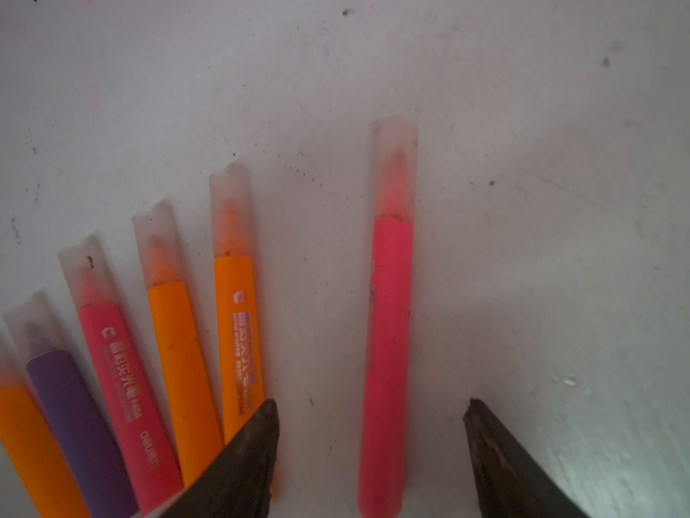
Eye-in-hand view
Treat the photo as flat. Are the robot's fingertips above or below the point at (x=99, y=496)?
above
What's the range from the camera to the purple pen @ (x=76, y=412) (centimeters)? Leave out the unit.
14.5
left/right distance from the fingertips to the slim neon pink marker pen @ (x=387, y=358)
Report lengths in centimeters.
right 0.6
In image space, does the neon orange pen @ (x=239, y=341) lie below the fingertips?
no
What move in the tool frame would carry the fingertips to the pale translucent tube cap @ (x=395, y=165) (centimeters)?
right 1.1; up 6.5; forward 5.9
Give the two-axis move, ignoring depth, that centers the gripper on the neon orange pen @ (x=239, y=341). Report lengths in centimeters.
left 5.3; up 0.4
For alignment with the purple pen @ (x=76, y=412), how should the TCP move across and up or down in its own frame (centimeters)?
left 14.7; down 4.4
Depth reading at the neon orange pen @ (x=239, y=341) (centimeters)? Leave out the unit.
11.9
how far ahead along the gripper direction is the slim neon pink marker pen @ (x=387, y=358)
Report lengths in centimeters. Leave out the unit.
1.5
